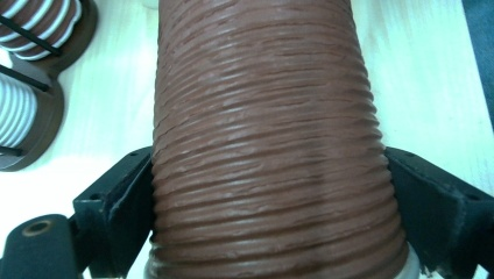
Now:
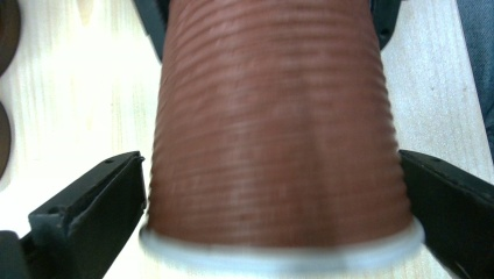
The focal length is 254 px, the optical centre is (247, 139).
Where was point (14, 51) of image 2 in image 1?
[84, 49]
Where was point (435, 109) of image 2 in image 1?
[452, 137]
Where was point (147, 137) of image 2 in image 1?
hidden
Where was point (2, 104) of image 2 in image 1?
[62, 89]
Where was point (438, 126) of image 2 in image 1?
[455, 152]
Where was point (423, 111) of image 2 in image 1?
[441, 137]
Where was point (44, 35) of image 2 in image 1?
[112, 39]
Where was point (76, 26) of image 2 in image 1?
[140, 35]
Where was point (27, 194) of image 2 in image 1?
[63, 170]
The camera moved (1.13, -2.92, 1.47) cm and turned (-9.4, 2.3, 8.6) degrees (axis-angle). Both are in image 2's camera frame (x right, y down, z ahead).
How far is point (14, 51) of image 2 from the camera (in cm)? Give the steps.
In image 1: (84, 49)
Lens distortion: small
With the camera's turn undone = (84, 49) rotated by (9.4, -2.3, -8.6) degrees = (41, 25)
Disparity in x = 41 − 14 = 27 px
Pixels from centre = 41 − 247 = -206 px
Depth = (focal length × move right − pixels from centre × move ahead) ÷ disparity = (254 × 1.13 − (-206) × 1.47) ÷ 27 = (287.02 − (-302.82)) ÷ 27 = 589.84 ÷ 27 = 21.8 cm
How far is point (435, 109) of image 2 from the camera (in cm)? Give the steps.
In image 1: (452, 137)
Lens distortion: small
With the camera's turn undone = (452, 137) rotated by (9.4, -2.3, -8.6) degrees = (435, 66)
Disparity in y = 66 − 109 = -43 px
Pixels from centre = 66 − 139 = -73 px
Depth = (focal length × move down − pixels from centre × move ahead) ÷ disparity = (254 × (-2.92) − (-73) × 1.47) ÷ (-43) = (-741.68 − (-107.31)) ÷ (-43) = -634.37 ÷ (-43) = 14.8 cm
